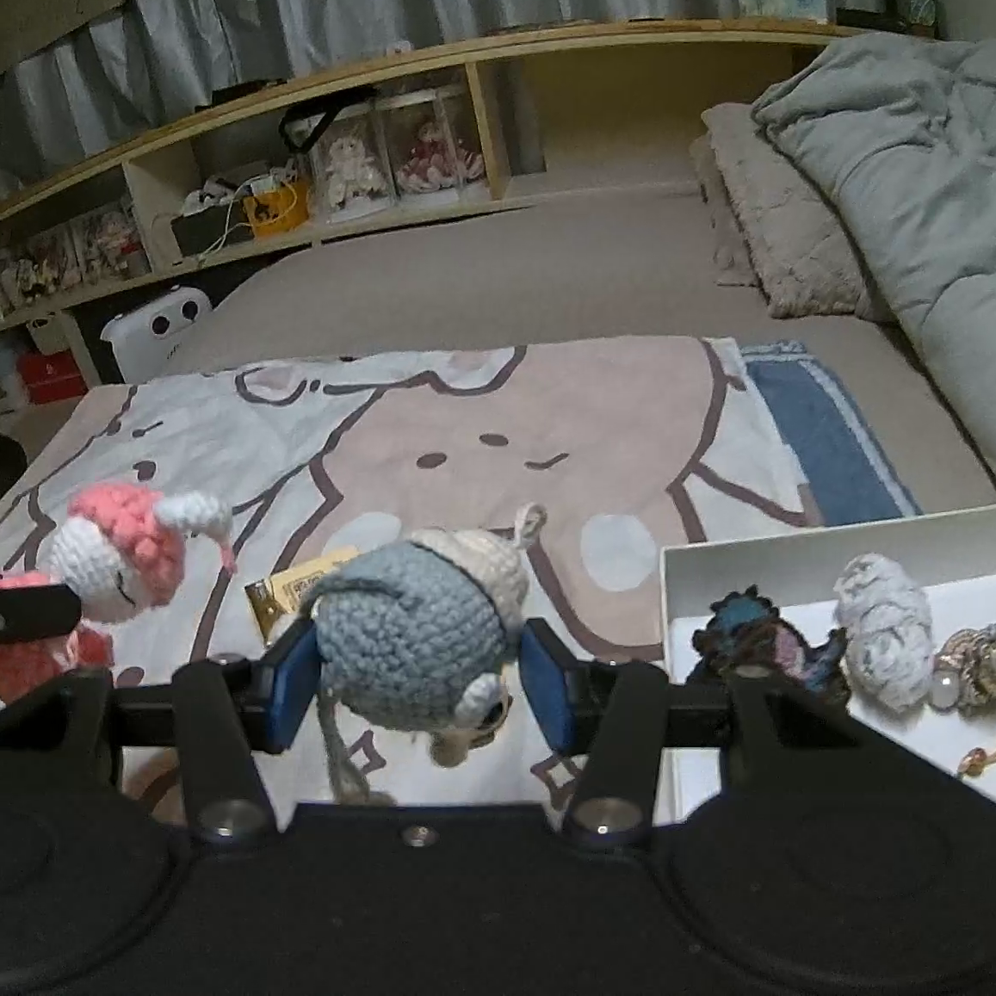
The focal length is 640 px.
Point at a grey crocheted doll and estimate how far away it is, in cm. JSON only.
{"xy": [418, 624], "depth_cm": 12.3}
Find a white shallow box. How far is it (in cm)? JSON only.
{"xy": [963, 559], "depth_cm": 26.2}
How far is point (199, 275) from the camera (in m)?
1.22
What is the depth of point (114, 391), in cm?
69.0
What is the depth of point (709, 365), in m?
0.49
